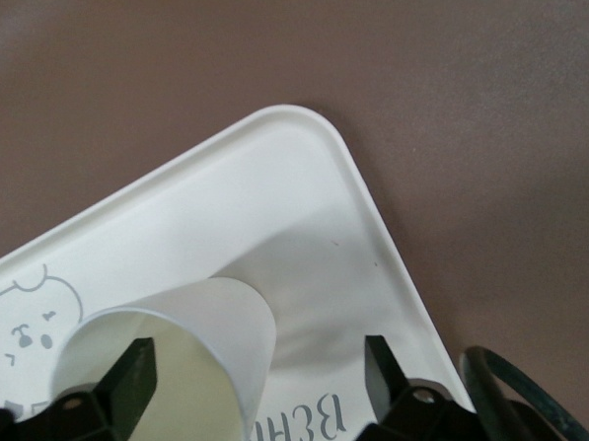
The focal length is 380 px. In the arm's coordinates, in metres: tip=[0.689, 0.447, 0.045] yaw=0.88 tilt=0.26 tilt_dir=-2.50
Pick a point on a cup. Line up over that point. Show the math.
Cup: pixel (213, 333)
Spot straight below the gripper: (259, 344)
Offset right in the image ≈ -0.008 m
Offset up in the image ≈ 0.016 m
Image right, in the arm's axes = (cos(yaw), sin(yaw)) = (cos(0.88), sin(0.88)) = (0.637, 0.771)
Image up, in the arm's axes = (-sin(yaw), cos(yaw)) = (-0.771, 0.637)
Move = offset right × image right + offset up × image up = -0.008 × (0.637, 0.771) + 0.016 × (-0.771, 0.637) = (-0.017, 0.004) m
New position = tip + move = (0.689, 0.447) + (-0.017, 0.004) = (0.672, 0.451) m
Distance to move = √((-0.017)² + 0.004²) = 0.017 m
Lined up before moving (within 0.02 m)? 0.017 < 0.02, so yes
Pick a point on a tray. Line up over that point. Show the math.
Tray: pixel (292, 184)
Spot straight below the gripper: (259, 344)
Offset right in the image ≈ 0.006 m
Offset up in the image ≈ 0.068 m
Image right, in the arm's axes = (cos(yaw), sin(yaw)) = (cos(0.88), sin(0.88)) = (0.637, 0.771)
Image up, in the arm's axes = (-sin(yaw), cos(yaw)) = (-0.771, 0.637)
Move = offset right × image right + offset up × image up = 0.006 × (0.637, 0.771) + 0.068 × (-0.771, 0.637) = (-0.049, 0.048) m
New position = tip + move = (0.689, 0.447) + (-0.049, 0.048) = (0.640, 0.495) m
Distance to move = √((-0.049)² + 0.048²) = 0.069 m
Lined up before moving (within 0.02 m)? 0.069 ≥ 0.02, so no
